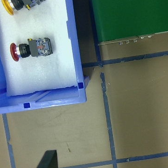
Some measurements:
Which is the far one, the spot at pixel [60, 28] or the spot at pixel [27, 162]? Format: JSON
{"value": "spot at pixel [27, 162]"}
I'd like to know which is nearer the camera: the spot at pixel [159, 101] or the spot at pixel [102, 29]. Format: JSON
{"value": "spot at pixel [102, 29]"}
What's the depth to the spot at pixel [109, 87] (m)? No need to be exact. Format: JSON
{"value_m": 0.50}
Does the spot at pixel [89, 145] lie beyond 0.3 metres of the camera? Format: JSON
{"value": true}
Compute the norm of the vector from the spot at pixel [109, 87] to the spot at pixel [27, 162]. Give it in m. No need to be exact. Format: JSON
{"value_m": 0.27}
